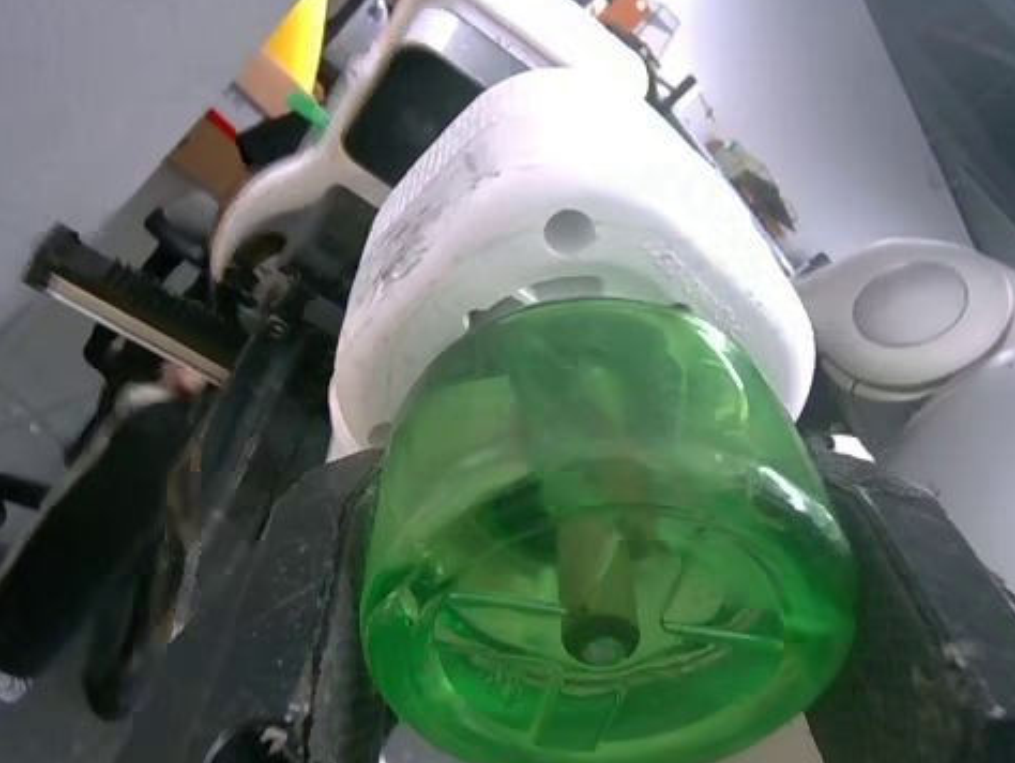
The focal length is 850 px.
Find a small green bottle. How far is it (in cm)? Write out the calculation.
Location: (611, 584)
Endpoints: (369, 540), (844, 540)
Span in pixels = 844 - 369 = 475 px
True span ≈ 3.9 cm
Depth = focal length · true span / span in pixels = 850 · 3.9 / 475 = 7.0 cm
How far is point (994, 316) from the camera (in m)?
0.271
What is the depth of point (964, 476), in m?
0.252
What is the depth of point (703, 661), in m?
0.074
